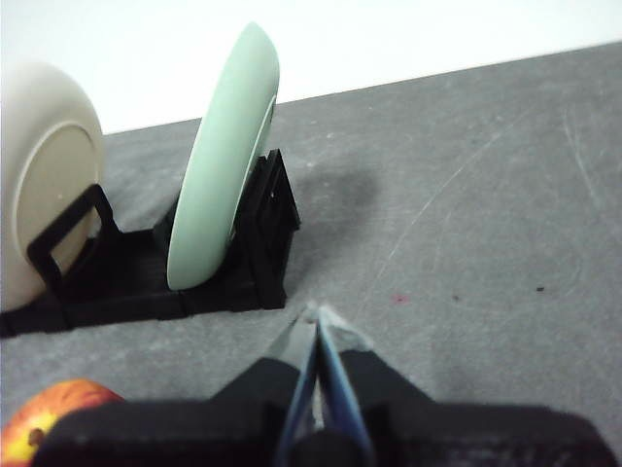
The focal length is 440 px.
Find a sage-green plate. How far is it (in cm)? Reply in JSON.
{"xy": [234, 126], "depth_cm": 24.4}
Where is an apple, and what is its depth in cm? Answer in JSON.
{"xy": [24, 432], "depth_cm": 20.2}
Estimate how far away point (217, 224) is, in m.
0.257
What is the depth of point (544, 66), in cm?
62.9
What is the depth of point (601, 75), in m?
0.559
